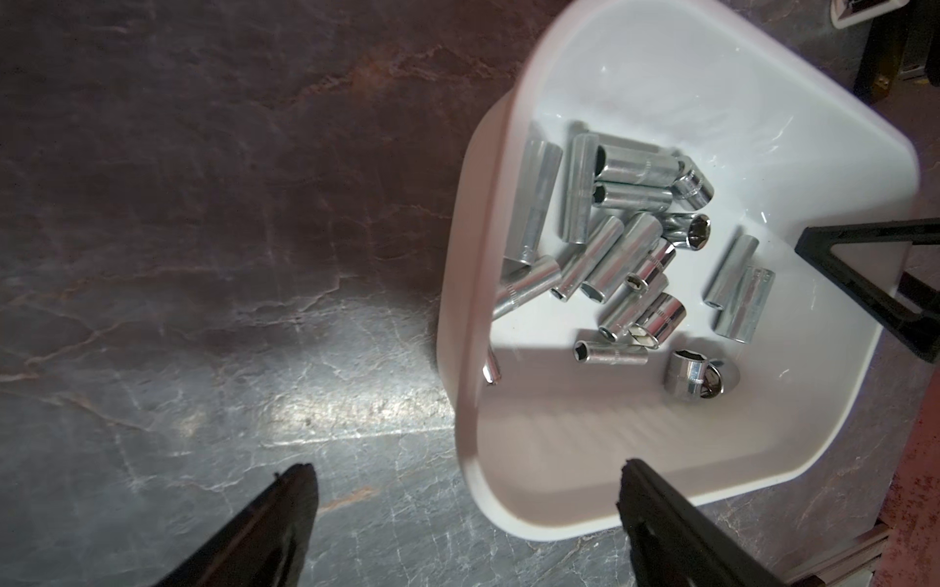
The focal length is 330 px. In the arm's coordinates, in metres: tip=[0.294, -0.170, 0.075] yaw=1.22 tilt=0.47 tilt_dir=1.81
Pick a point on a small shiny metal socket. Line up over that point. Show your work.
Small shiny metal socket: at (608, 231)
Spot straight below the gripper: (466, 476)
Gap right in the picture ≈ 0.102 m
Gap up in the picture ≈ 0.062 m
Picture right, in the arm's axes = (cos(yaw), sin(yaw)) = (cos(1.22), sin(1.22)) = (0.344, 0.939)
Picture up, in the arm's axes = (-sin(yaw), cos(yaw)) = (-0.939, 0.344)
Move = gap right × picture right + gap up × picture up = 0.102 × (0.344, 0.939) + 0.062 × (-0.939, 0.344) = (-0.023, 0.117) m
New position = tip + move = (0.294, -0.170) + (-0.023, 0.117) = (0.271, -0.053) m
Length of the move = √((-0.023)² + 0.117²) = 0.119 m
Lined up before the move (within 0.02 m)? 0.119 ≥ 0.02, so no
